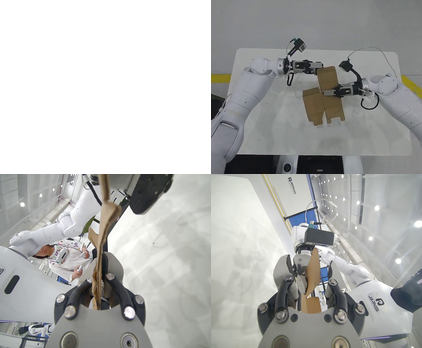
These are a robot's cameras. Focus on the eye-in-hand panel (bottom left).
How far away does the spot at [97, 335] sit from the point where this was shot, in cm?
4.6 cm, roughly.
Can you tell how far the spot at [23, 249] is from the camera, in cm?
37.5 cm, roughly.
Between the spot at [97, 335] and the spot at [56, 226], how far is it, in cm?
About 50.4 cm, straight-line.
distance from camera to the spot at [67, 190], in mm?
Estimated at 5033 mm.
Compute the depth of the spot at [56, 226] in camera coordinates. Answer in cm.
I'd say 42.2 cm.
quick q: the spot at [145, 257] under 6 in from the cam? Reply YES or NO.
NO
